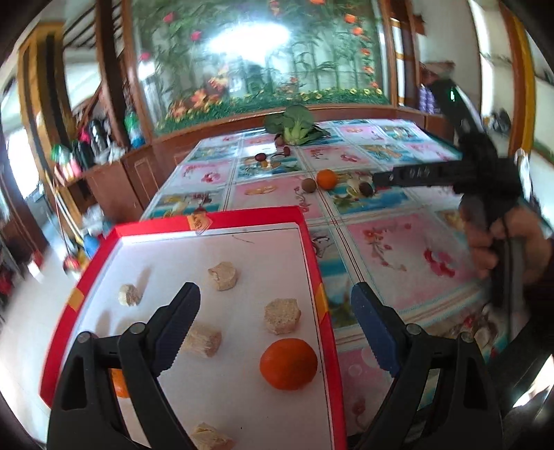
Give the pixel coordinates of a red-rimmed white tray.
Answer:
[305,242]

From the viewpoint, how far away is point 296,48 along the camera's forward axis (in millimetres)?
996

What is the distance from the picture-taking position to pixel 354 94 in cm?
118.8

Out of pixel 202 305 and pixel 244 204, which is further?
pixel 244 204

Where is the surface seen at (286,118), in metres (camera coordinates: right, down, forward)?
(0.029, -0.265, 0.466)

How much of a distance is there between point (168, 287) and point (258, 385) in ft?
0.42

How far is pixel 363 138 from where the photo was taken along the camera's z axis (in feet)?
1.67

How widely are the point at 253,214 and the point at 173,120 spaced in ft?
4.40

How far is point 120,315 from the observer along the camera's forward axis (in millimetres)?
157

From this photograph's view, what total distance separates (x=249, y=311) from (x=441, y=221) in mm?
265

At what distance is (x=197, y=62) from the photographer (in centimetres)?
97.3

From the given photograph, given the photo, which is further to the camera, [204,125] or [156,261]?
[204,125]

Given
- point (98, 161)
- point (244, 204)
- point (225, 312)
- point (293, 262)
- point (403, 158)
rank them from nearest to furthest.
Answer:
point (225, 312) < point (293, 262) < point (244, 204) < point (403, 158) < point (98, 161)

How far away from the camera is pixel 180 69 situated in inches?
38.57

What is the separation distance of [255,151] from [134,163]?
1130 mm

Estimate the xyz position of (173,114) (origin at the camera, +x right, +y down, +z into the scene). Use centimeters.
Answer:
(-66.8, -75.8, 115.3)

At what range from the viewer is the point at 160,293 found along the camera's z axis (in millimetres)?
180

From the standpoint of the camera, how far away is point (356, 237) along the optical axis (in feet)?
0.74
